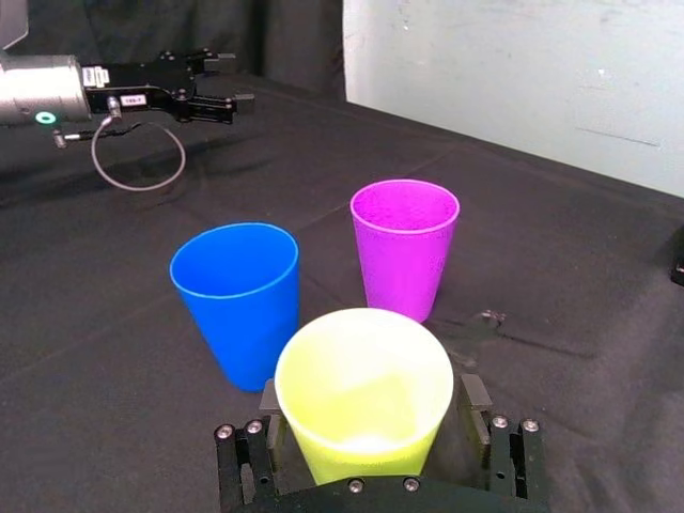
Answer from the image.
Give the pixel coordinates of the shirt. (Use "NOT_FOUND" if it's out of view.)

NOT_FOUND

What's the distance to the purple cup at (x=405, y=251) from the camera position? A rough figure will do. Reply in plain English. (Use "NOT_FOUND" if it's out of view.)

About 0.23 m.

Guess how far pixel (x=179, y=448) is from the lens. A rough figure will do. Reply in plain English.

The camera is 0.22 m from pixel (x=179, y=448).

Please report the distance between the lens and pixel (x=615, y=220). A rough figure will do. Reply in plain English.

Roughly 0.38 m from the viewpoint.

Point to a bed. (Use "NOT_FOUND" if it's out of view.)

NOT_FOUND

